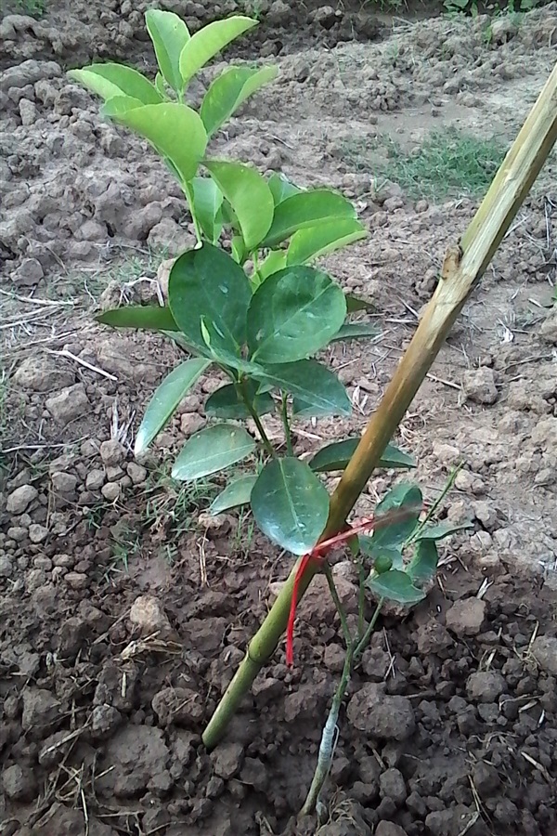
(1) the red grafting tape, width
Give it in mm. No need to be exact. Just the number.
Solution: 11
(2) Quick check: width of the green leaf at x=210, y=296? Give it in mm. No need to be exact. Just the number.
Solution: 57
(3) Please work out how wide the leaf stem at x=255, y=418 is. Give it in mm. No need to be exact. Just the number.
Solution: 5
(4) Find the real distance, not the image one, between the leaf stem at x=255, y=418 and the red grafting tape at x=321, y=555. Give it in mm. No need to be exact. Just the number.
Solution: 117
